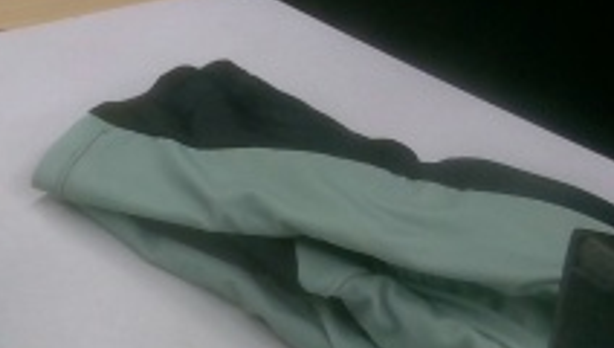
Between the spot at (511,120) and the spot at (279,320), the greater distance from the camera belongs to the spot at (511,120).
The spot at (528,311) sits 21.7 cm from the camera.
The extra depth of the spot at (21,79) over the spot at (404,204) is 10.8 cm.
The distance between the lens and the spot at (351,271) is 23.0 cm.
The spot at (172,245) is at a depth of 25.9 cm.
